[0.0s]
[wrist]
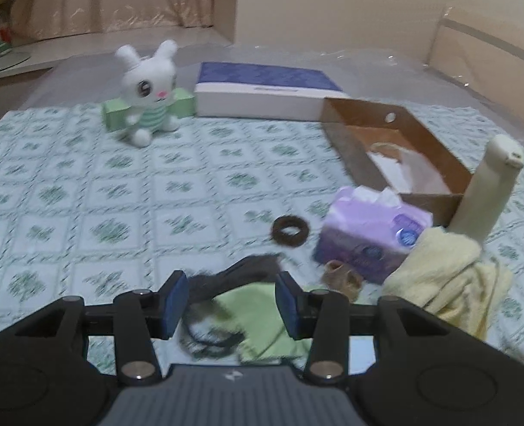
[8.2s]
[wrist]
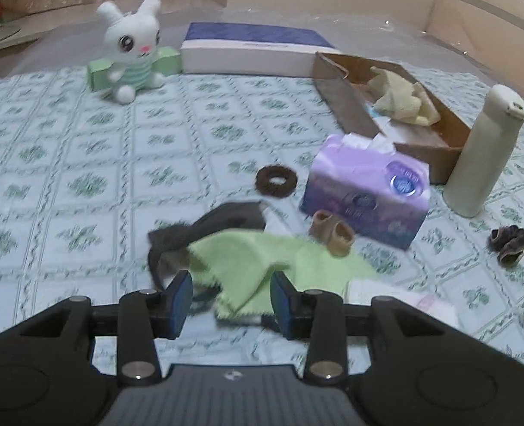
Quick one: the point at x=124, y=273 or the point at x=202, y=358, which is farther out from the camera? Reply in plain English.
Looking at the point at x=202, y=358 and the point at x=124, y=273, the one further back is the point at x=124, y=273.
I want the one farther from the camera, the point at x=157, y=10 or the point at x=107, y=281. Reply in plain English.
Depth comparison of the point at x=157, y=10 and the point at x=107, y=281: the farther is the point at x=157, y=10.
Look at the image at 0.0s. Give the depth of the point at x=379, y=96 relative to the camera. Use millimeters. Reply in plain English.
Measured from the camera, the point at x=379, y=96 is 924 millimeters away.
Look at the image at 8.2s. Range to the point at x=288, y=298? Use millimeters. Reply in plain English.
The z-distance from the camera to the point at x=288, y=298 is 105 millimeters.
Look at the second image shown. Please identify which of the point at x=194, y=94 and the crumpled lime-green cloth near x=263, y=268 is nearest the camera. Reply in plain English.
From the camera's viewpoint, the closer of the point at x=194, y=94 and the crumpled lime-green cloth near x=263, y=268 is the crumpled lime-green cloth near x=263, y=268.
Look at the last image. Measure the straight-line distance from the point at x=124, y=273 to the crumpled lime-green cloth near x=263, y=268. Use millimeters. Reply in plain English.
The straight-line distance between the point at x=124, y=273 and the crumpled lime-green cloth near x=263, y=268 is 130 millimeters.
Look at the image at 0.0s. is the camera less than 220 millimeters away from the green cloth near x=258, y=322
no
